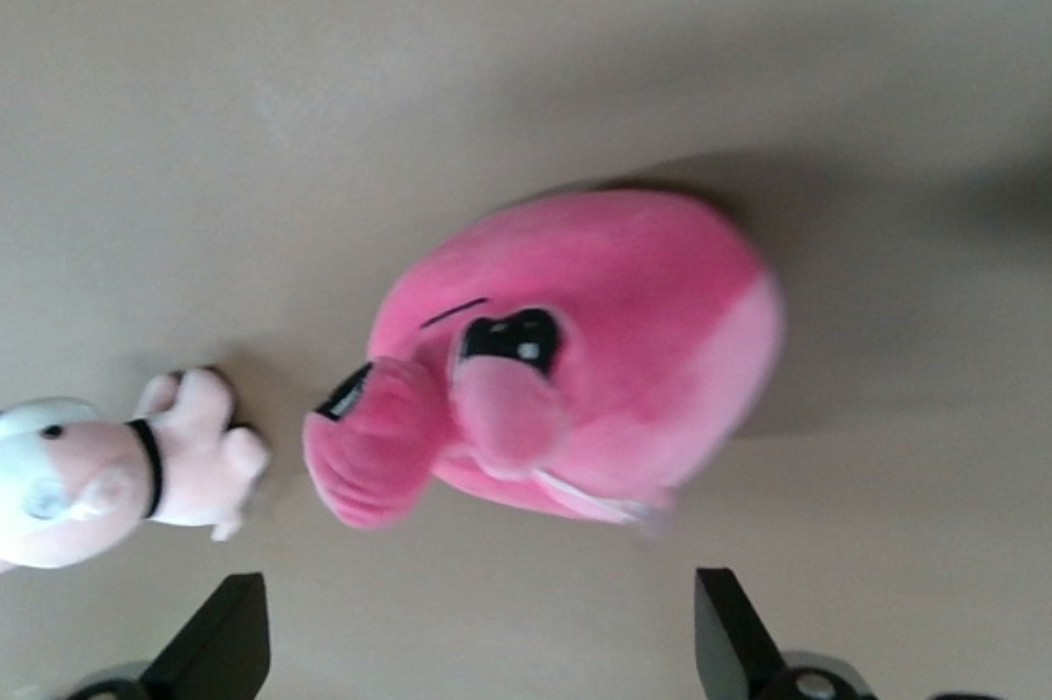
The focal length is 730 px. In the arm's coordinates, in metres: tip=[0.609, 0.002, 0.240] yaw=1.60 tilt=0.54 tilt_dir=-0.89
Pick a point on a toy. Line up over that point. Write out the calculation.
Toy: pixel (564, 356)
Where the gripper would land: (633, 365)
Error right in the image ≈ -0.014 m
Error up in the image ≈ 0.015 m
Image right, in the arm's axes = (cos(yaw), sin(yaw)) = (cos(1.60), sin(1.60)) = (-0.029, 1.000)
Image up, in the arm's axes = (-sin(yaw), cos(yaw)) = (-1.000, -0.029)
Move = error right * image right + error up * image up = -0.014 * (-0.029, 1.000) + 0.015 * (-1.000, -0.029) = (-0.015, -0.014) m
New position = tip + move = (0.609, 0.002) + (-0.015, -0.014) = (0.594, -0.012) m
Distance to move = sqrt((-0.015)^2 + (-0.014)^2) = 0.021 m
Lined up to begin with (within 0.02 m)? 0.021 >= 0.02, so no
